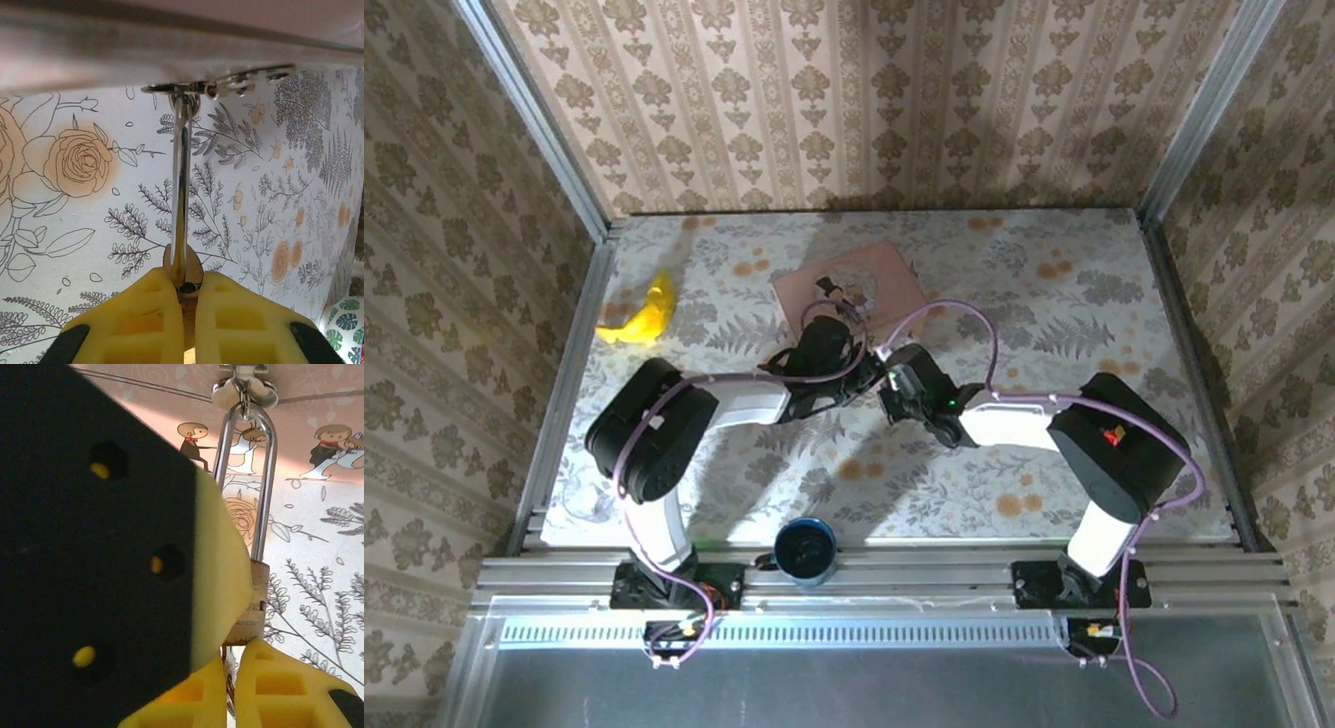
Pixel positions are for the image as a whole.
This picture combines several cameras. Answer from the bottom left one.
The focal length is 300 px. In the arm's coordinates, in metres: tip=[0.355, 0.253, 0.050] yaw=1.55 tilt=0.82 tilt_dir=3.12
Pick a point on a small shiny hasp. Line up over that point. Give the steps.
Small shiny hasp: pixel (244, 390)
Spot straight below the gripper: (229, 658)
Offset right in the picture: about 0.007 m
Offset up in the picture: about 0.085 m
Picture right, in the arm's axes = (cos(yaw), sin(yaw)) = (cos(1.55), sin(1.55)) = (0.021, 1.000)
Picture up, in the arm's axes = (-sin(yaw), cos(yaw)) = (-1.000, 0.021)
Move = offset right * picture right + offset up * picture up = 0.007 * (0.021, 1.000) + 0.085 * (-1.000, 0.021) = (-0.085, 0.009) m
Goal = tip + move = (0.355, 0.253) + (-0.085, 0.009) = (0.270, 0.262) m
Distance to move = sqrt((-0.085)^2 + 0.009^2) = 0.085 m
Lined up before moving (within 0.02 m)? 0.085 >= 0.02, so no
